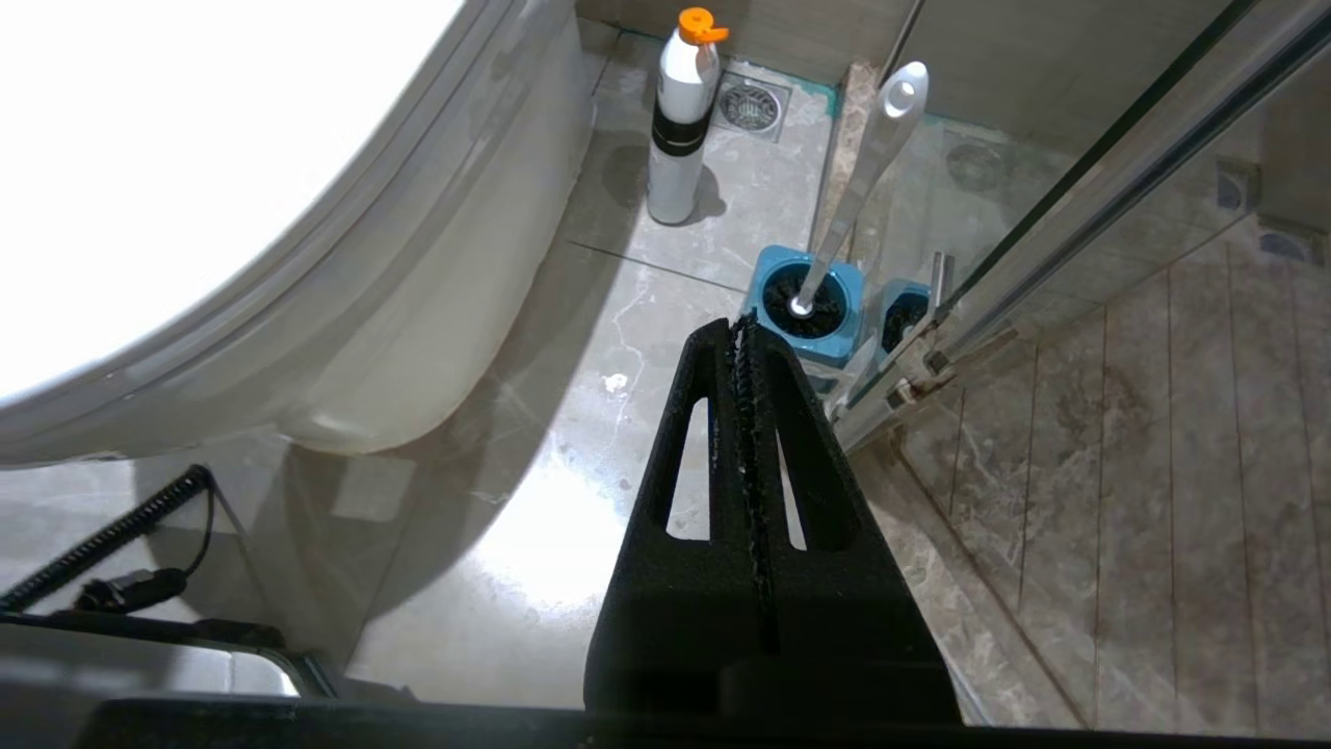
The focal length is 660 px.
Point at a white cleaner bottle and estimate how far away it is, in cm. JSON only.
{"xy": [690, 60], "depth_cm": 60.4}
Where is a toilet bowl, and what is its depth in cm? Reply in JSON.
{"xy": [288, 183], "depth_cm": 30.6}
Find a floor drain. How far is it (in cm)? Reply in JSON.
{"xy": [751, 110], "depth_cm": 89.6}
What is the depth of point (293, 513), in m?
0.674
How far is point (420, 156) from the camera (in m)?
0.364
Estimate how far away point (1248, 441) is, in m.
0.747
